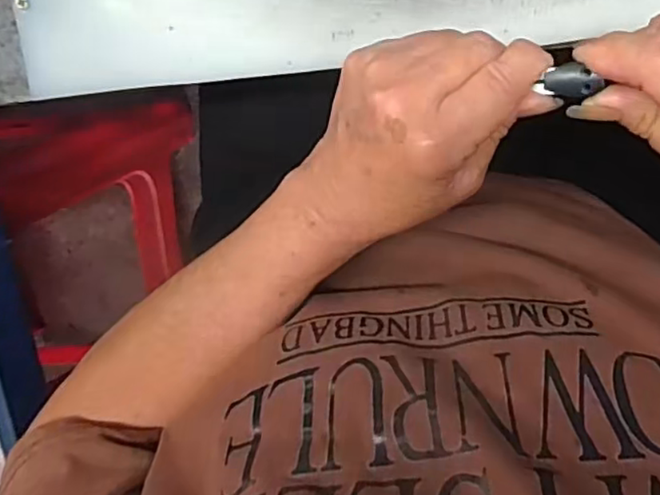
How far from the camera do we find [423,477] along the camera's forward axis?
0.22 meters

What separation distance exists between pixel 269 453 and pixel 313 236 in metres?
0.09

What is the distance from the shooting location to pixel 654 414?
215 mm

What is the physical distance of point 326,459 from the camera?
0.749 feet

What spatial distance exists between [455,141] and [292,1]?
0.14 meters

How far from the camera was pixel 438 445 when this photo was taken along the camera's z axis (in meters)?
0.22

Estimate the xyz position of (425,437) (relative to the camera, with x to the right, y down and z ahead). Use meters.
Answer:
(0.034, 0.063, 0.225)

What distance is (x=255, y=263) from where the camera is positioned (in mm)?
292

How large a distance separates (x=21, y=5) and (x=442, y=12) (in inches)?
8.55

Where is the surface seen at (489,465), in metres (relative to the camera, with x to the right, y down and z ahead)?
(0.052, 0.068, 0.210)

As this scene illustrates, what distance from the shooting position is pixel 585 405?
0.22m

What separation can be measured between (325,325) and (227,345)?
5.0 cm

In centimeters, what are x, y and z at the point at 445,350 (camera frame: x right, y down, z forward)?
(4.6, 3.9, 25.2)

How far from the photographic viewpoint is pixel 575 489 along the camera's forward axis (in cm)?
20.0

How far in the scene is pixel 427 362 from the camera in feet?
0.81

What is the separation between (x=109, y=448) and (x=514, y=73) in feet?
0.75

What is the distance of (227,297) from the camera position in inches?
11.74
